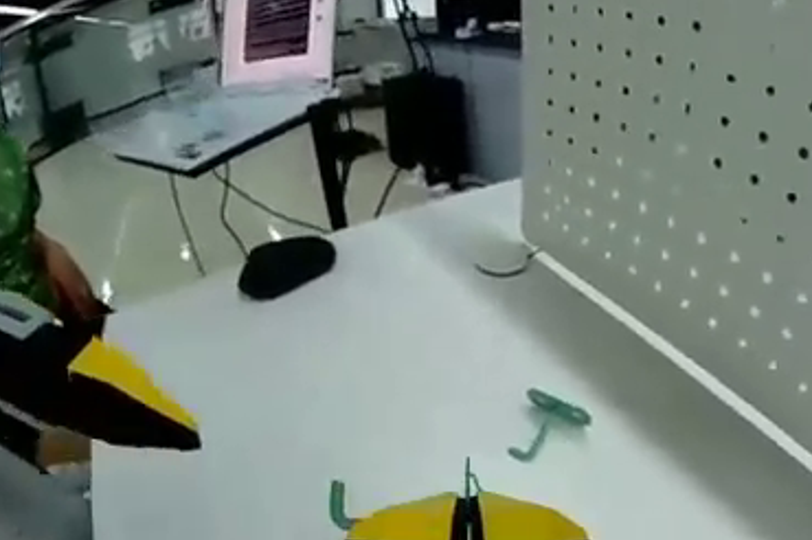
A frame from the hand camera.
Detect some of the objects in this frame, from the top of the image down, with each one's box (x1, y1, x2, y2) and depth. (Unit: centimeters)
black office chair: [382, 70, 470, 187]; 240.9 cm
desk: [97, 88, 347, 274]; 55.1 cm
black computer mouse: [239, 235, 336, 301]; 40.5 cm
green hook: [507, 389, 590, 463]; 28.0 cm

